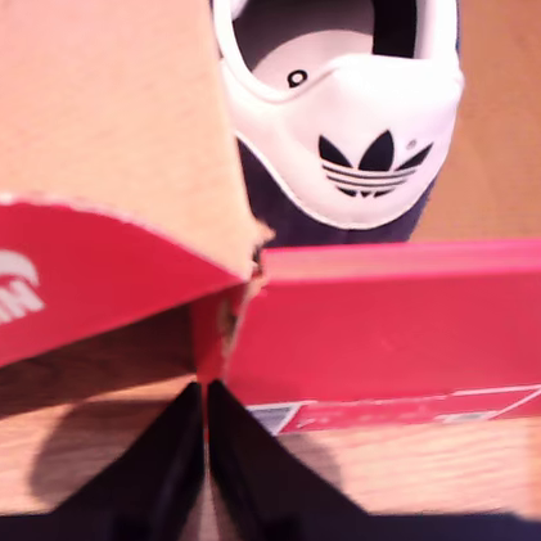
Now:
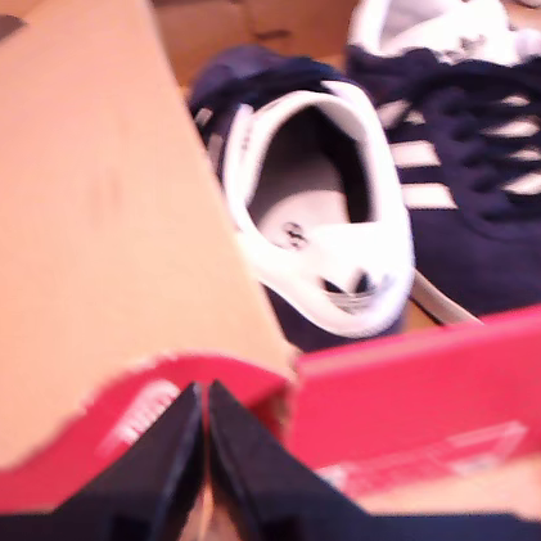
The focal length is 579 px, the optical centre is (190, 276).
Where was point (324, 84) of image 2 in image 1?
out of view
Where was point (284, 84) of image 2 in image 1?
out of view
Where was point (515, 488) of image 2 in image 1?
[507, 449]
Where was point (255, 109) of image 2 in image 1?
out of view
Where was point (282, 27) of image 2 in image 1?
out of view
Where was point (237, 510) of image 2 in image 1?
on the gripper
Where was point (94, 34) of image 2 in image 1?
out of view
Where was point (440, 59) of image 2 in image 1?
out of view
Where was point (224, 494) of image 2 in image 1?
on the gripper
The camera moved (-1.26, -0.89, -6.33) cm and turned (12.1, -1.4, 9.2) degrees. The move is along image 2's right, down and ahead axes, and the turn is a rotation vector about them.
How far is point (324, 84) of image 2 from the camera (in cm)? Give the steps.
In image 1: out of view, so can't triangulate
Depth ≈ 28.7 cm
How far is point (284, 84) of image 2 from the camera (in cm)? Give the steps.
In image 1: out of view, so can't triangulate
Depth ≈ 29.4 cm
